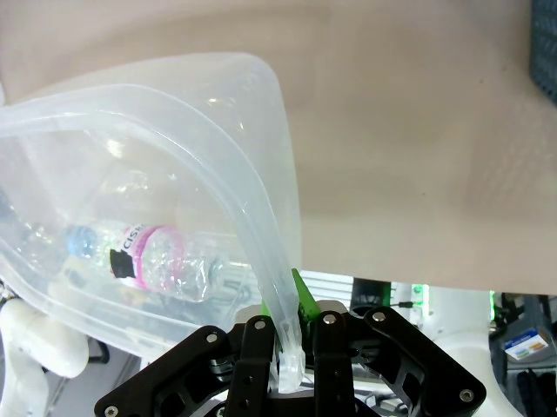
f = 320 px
(1) Please determine how far apart the spot at (550, 250) and the spot at (124, 55) are.
[1] 5.427 m [2] 0.546 m [3] 1.175 m [4] 2.525 m
Solution: [2] 0.546 m
(2) Please determine how far apart the spot at (73, 347) and the spot at (266, 21) are.
[1] 1.097 m [2] 0.661 m
Solution: [2] 0.661 m
(3) Please determine how far apart the spot at (403, 17) and the spot at (71, 372) are.
[1] 0.774 m [2] 1.468 m
Solution: [1] 0.774 m
(4) Depth reading at the spot at (71, 372)?
[1] 0.853 m [2] 0.289 m [3] 0.496 m [4] 0.168 m
Solution: [3] 0.496 m
